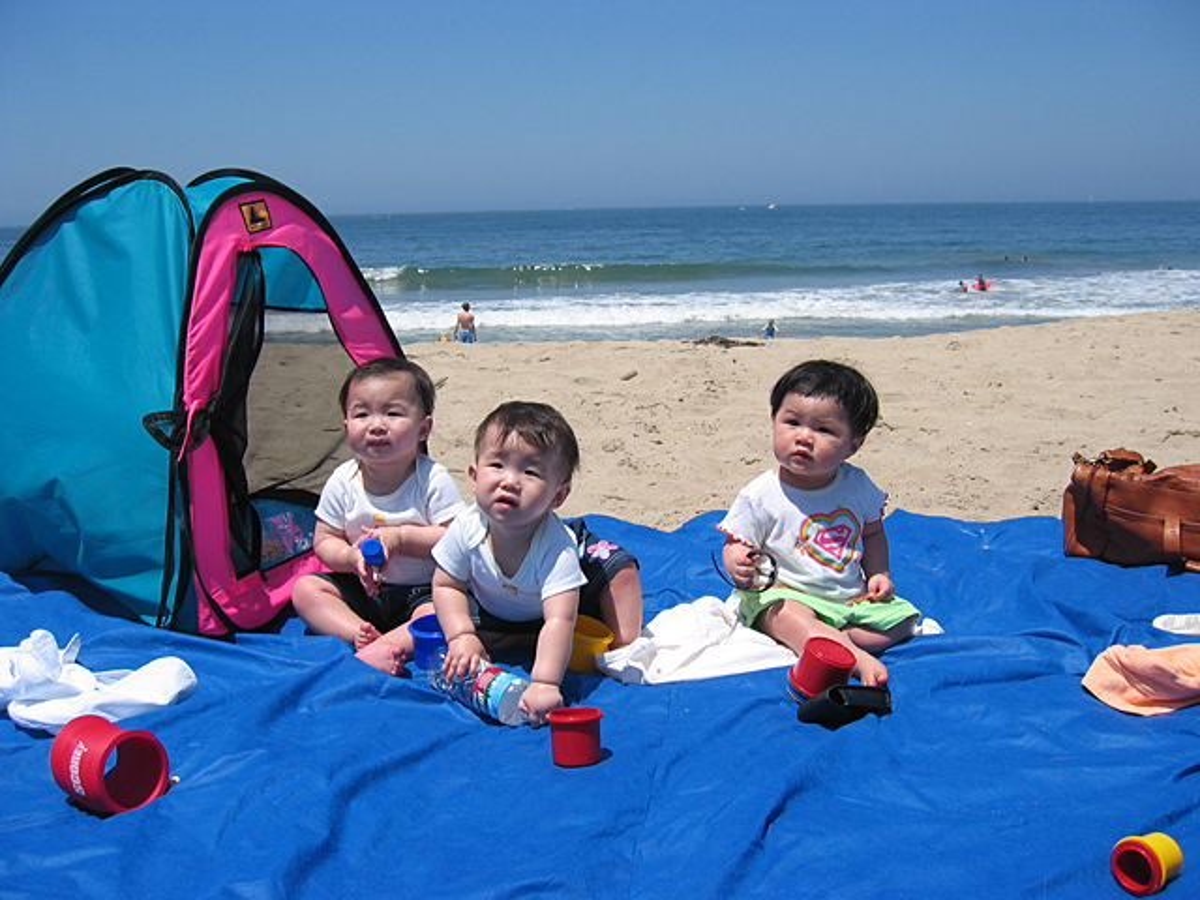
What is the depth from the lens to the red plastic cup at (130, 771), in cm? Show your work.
Opposite edges: (50, 764), (168, 764)
Real size across the view ≈ 32.6 cm
Apparent size = 168 − 50 = 118 px
Focal length ≈ 830 px
Depth = focal length × real size / apparent size = 830 × 32.6 / 118 = 229.3 cm
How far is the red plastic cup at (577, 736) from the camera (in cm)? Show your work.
Opposite edges: (574, 706), (574, 767)
Real size across the view ≈ 17.6 cm
Apparent size = 767 − 706 = 61 px
Depth = focal length × real size / apparent size = 830 × 17.6 / 61 = 239.5 cm
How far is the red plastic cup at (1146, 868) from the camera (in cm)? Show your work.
Opposite edges: (1110, 864), (1182, 864)
Real size across the view ≈ 16.1 cm
Apparent size = 1182 − 1110 = 72 px
Depth = focal length × real size / apparent size = 830 × 16.1 / 72 = 185.6 cm
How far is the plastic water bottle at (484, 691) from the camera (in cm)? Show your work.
Opposite edges: (425, 673), (529, 718)
Real size across the view ≈ 37.4 cm
Apparent size = √((529 − 425)² + (718 − 673)²) = 113 px
Depth = focal length × real size / apparent size = 830 × 37.4 / 113 = 274.7 cm
